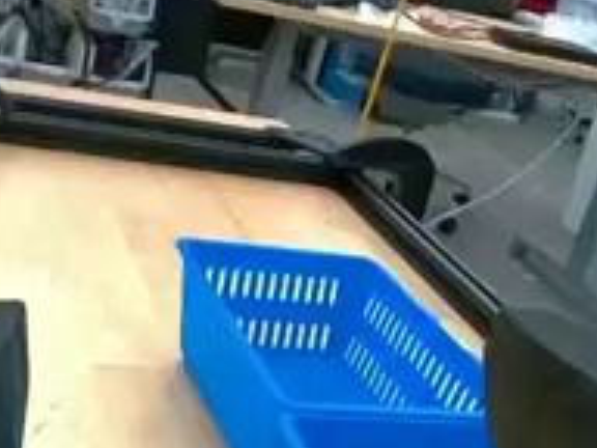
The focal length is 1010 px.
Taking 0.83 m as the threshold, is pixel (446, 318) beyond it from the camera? No.
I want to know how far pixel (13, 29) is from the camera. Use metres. About 2.27 m.
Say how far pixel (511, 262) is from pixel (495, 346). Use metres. About 3.35 m.
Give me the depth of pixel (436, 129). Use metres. About 4.20 m.
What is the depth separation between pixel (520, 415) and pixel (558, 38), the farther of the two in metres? About 2.74 m.
